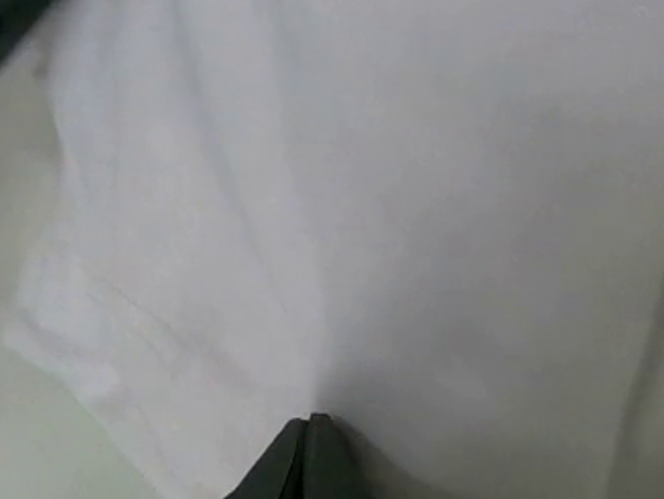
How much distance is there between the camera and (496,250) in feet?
0.446

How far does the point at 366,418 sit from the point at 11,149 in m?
0.188

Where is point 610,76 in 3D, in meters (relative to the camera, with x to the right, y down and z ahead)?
(0.041, -0.025, 0.120)

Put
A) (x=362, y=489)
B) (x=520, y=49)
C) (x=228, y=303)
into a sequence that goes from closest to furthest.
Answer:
(x=362, y=489) < (x=520, y=49) < (x=228, y=303)

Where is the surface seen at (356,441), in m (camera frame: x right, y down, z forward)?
(0.005, 0.040, 0.163)

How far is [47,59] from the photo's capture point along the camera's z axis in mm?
259

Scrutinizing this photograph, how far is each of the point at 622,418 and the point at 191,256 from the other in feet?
0.391

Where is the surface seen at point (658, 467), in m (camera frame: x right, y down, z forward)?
(0.049, 0.032, 0.115)

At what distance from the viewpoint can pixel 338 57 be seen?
163mm

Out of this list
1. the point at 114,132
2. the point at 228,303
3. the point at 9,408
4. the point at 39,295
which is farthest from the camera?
the point at 9,408

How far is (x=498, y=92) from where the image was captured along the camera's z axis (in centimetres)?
13.5

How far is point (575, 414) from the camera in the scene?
12.5 centimetres

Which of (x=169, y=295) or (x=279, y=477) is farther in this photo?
(x=169, y=295)

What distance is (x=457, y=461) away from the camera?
0.143m

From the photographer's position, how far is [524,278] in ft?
0.433

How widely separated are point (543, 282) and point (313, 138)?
61 mm

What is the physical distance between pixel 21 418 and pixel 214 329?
0.139 metres

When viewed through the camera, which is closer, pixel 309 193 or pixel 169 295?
pixel 309 193

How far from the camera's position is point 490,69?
13.6cm

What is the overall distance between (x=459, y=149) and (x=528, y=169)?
0.015m

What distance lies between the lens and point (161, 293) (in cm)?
21.6

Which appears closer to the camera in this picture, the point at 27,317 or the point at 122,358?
the point at 122,358
